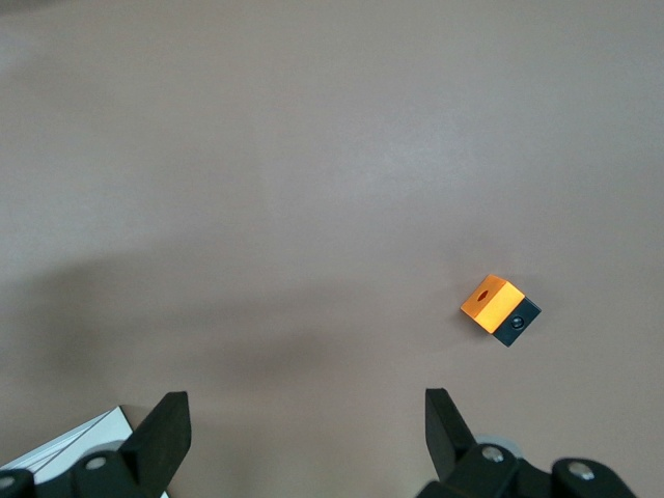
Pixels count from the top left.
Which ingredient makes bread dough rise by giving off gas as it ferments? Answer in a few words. Yeast
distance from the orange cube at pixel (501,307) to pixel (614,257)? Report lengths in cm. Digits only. 22.2
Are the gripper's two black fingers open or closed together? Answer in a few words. Open, spread apart
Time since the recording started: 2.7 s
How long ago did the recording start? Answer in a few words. 2.7 s
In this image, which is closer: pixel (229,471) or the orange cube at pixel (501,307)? orange cube at pixel (501,307)
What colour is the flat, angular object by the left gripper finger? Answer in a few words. White
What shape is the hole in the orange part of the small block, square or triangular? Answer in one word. Round
